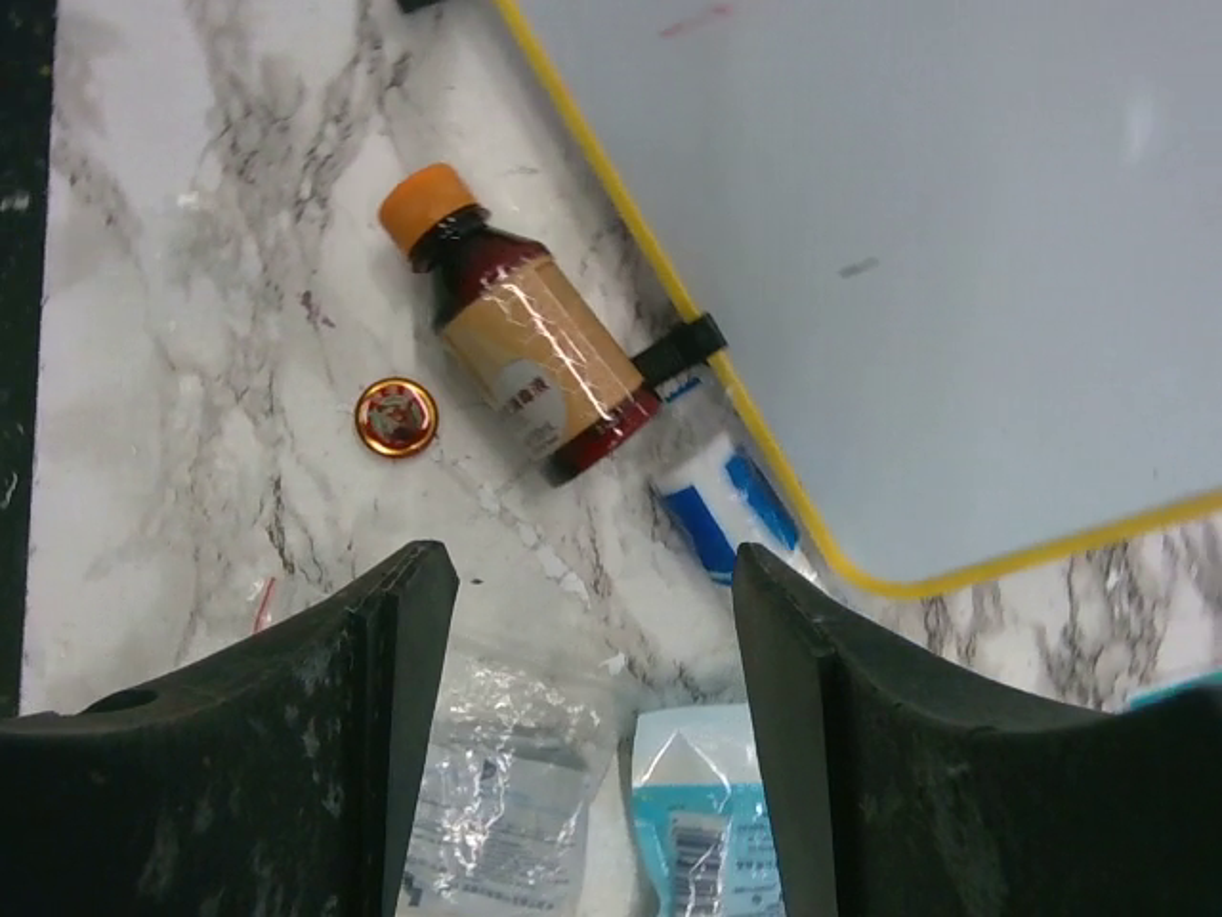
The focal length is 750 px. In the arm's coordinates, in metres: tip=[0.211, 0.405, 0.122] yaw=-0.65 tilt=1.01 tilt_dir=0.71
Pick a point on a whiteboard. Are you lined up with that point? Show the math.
Whiteboard: pixel (940, 211)
Spot straight below the gripper: (505, 558)
Offset right in the picture ≈ 0.102 m
Offset up in the picture ≈ 0.090 m
Picture right, in the arm's axes = (cos(yaw), sin(yaw)) = (cos(-0.65), sin(-0.65)) = (0.796, -0.605)
Picture up, in the arm's axes = (-sin(yaw), cos(yaw)) = (0.605, 0.796)
Move = offset right × picture right + offset up × picture up = 0.102 × (0.796, -0.605) + 0.090 × (0.605, 0.796) = (0.136, 0.010) m
Goal = tip + move = (0.211, 0.405) + (0.136, 0.010) = (0.347, 0.415) m
Distance to move = √(0.136² + 0.010²) = 0.136 m
Lined up (within 0.02 m)? 0.136 ≥ 0.02, so no
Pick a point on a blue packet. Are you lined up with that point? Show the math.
Blue packet: pixel (697, 791)
Spot straight below the gripper: (505, 558)
Offset right in the picture ≈ 0.059 m
Offset up in the picture ≈ -0.077 m
Picture right, in the arm's axes = (cos(yaw), sin(yaw)) = (cos(-0.65), sin(-0.65)) = (0.796, -0.605)
Picture up, in the arm's axes = (-sin(yaw), cos(yaw)) = (0.605, 0.796)
Move = offset right × picture right + offset up × picture up = 0.059 × (0.796, -0.605) + (-0.077) × (0.605, 0.796) = (0.000, -0.097) m
Goal = tip + move = (0.211, 0.405) + (0.000, -0.097) = (0.211, 0.308) m
Distance to move = √(0.000² + (-0.097)²) = 0.097 m
Lined up (within 0.02 m)? 0.097 ≥ 0.02, so no
